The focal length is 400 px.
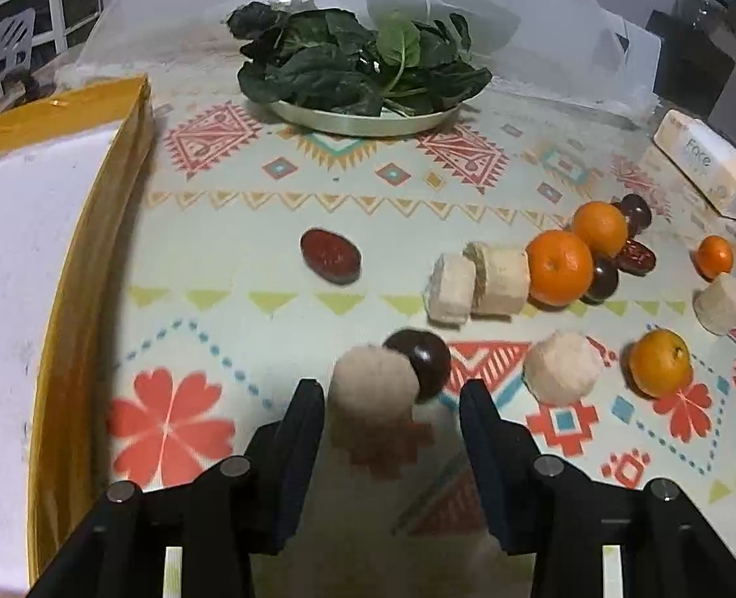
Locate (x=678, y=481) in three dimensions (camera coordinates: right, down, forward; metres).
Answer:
(0.146, 0.090, 0.132)

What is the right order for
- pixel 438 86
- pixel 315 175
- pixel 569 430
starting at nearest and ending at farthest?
pixel 569 430 < pixel 315 175 < pixel 438 86

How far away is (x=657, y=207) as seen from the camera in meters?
0.277

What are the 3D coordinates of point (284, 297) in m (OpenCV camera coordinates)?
(-0.037, -0.001, 0.175)

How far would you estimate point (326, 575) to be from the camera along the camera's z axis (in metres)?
0.108

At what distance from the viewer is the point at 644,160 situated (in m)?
0.335

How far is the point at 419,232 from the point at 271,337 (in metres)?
0.098

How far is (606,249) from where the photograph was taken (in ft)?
0.647

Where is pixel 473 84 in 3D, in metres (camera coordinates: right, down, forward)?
(0.076, -0.159, 0.257)

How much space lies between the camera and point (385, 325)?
17.2cm

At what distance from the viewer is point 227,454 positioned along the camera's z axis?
0.130 metres

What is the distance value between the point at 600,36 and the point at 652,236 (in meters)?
0.280

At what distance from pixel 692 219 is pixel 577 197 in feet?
0.500

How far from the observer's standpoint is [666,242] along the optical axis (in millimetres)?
246

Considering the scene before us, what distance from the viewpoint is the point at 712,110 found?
1.045m

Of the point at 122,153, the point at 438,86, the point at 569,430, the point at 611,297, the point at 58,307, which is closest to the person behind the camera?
the point at 58,307

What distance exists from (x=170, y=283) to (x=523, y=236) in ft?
0.636

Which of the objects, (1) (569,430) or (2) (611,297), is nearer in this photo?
(1) (569,430)

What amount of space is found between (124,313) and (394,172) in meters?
0.178

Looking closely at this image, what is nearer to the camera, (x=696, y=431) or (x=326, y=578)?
(x=326, y=578)

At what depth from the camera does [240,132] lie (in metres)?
0.256

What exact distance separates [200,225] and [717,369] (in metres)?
0.319

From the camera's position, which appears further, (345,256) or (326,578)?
(345,256)
